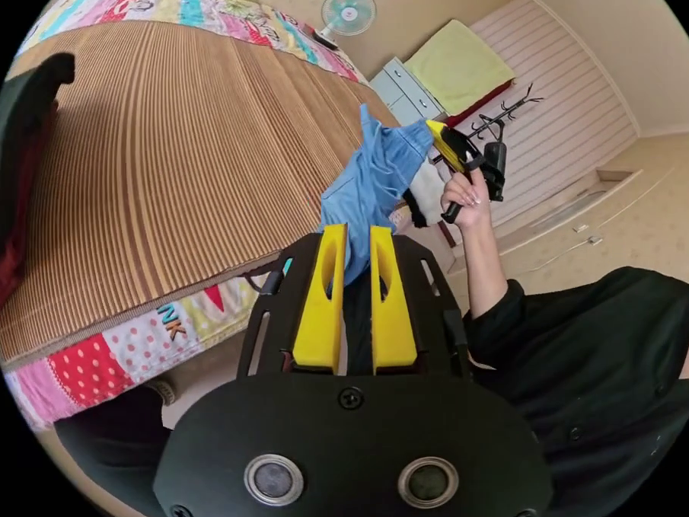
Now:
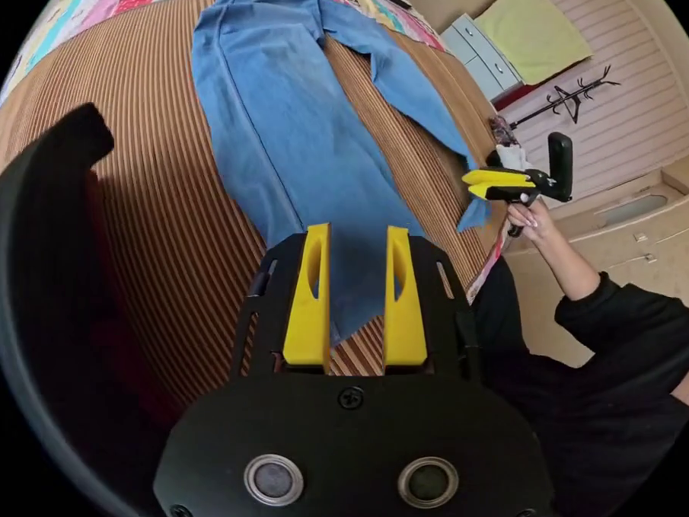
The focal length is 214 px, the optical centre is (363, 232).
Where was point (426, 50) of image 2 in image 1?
[336, 79]
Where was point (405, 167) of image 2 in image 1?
[262, 148]
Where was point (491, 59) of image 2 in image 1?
[416, 96]
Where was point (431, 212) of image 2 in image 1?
[283, 185]
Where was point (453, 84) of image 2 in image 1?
[357, 106]
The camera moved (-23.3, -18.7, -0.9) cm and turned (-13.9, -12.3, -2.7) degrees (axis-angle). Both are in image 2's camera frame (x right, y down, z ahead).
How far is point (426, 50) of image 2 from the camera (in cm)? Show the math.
Same point in image 1: (336, 79)
Lens distortion: too large to triangulate
Depth by eye ≈ 83.6 cm
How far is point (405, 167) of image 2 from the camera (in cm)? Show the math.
Same point in image 1: (262, 148)
Lens distortion: too large to triangulate
Depth by eye ≈ 46.6 cm
